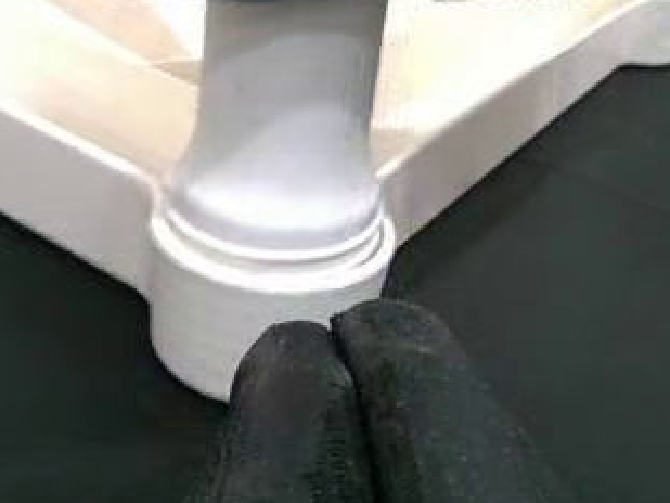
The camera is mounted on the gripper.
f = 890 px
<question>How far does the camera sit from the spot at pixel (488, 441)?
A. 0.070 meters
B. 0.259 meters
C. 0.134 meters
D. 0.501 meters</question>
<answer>A. 0.070 meters</answer>
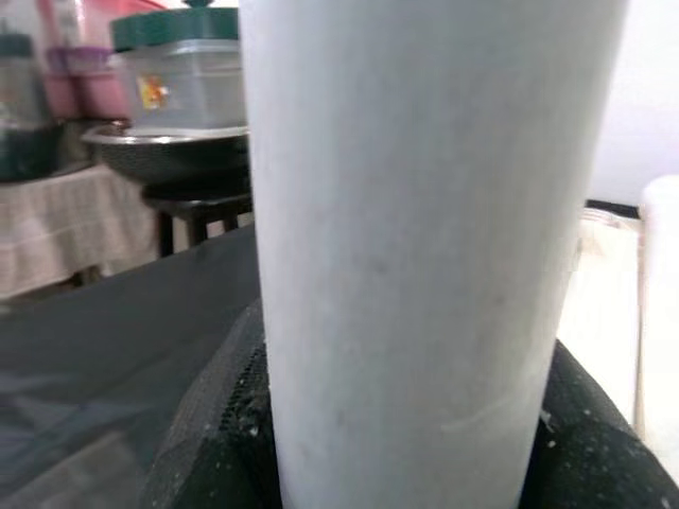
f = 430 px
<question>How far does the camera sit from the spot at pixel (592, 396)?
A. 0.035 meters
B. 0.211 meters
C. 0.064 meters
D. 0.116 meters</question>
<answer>C. 0.064 meters</answer>
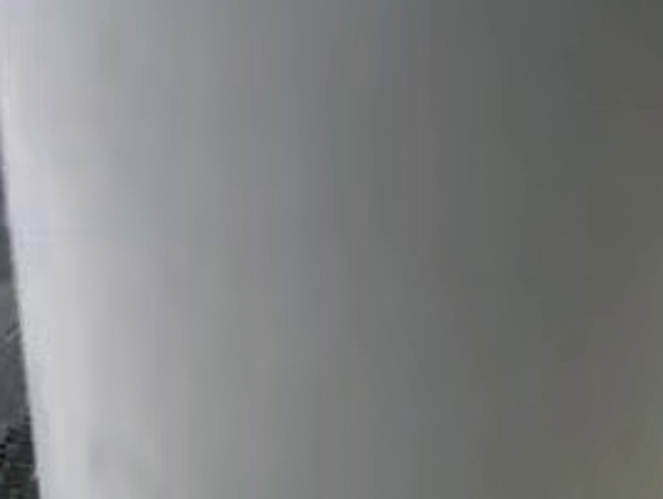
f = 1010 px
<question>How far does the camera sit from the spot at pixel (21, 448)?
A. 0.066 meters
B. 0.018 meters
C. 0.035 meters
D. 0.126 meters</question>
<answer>A. 0.066 meters</answer>
